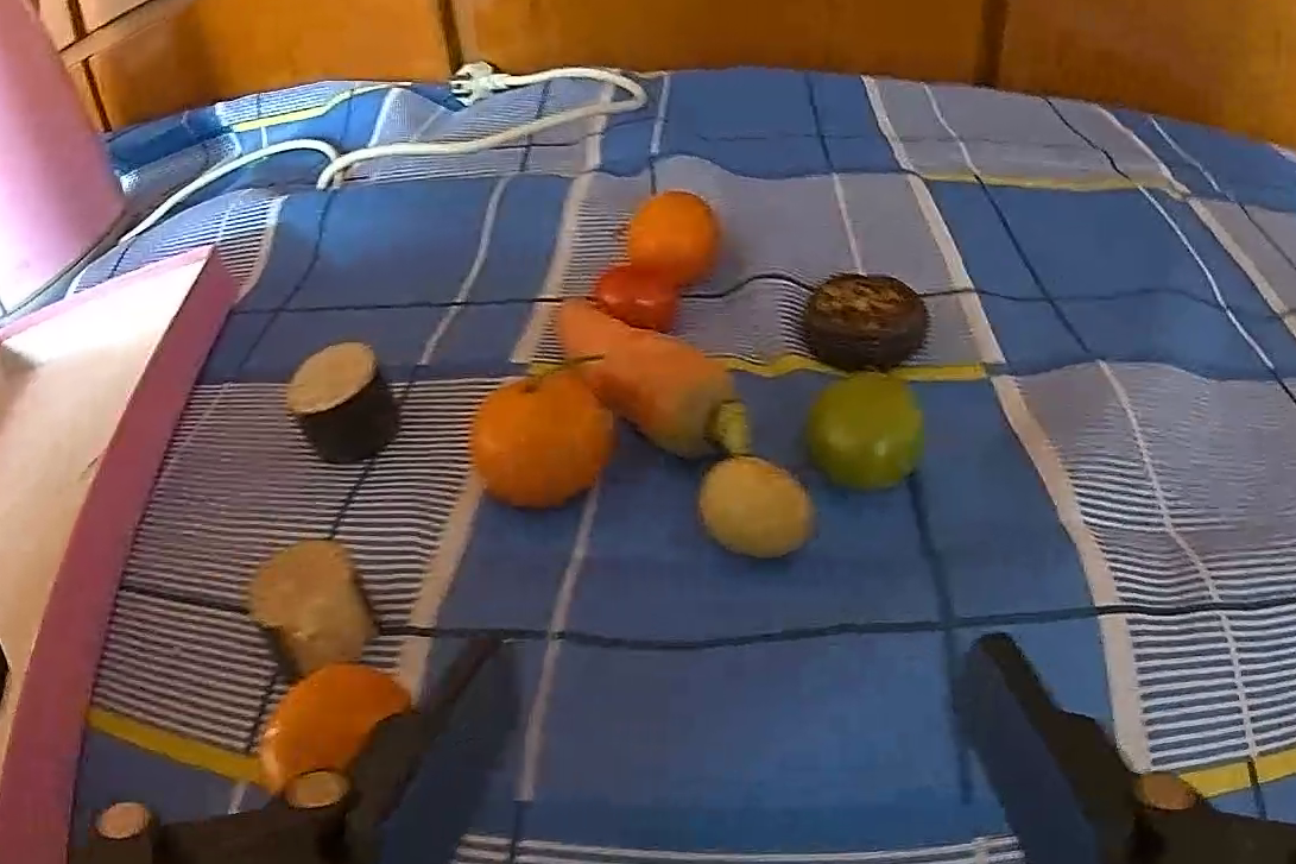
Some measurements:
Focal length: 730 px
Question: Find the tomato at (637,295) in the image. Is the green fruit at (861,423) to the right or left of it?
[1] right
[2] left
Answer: 1

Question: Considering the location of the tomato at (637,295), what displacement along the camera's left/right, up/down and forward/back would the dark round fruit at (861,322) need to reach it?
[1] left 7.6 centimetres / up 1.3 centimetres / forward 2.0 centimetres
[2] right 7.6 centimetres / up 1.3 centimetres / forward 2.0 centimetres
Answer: 1

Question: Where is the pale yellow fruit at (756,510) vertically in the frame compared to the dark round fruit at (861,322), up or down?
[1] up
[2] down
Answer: 2

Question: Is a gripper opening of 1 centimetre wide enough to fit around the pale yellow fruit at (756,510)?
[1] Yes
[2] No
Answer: 2

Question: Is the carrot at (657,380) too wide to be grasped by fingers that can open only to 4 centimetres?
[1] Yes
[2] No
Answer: 2

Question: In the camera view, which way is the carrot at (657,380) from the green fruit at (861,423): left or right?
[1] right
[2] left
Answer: 2

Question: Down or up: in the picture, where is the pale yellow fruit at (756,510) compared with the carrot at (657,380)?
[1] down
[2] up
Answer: 1

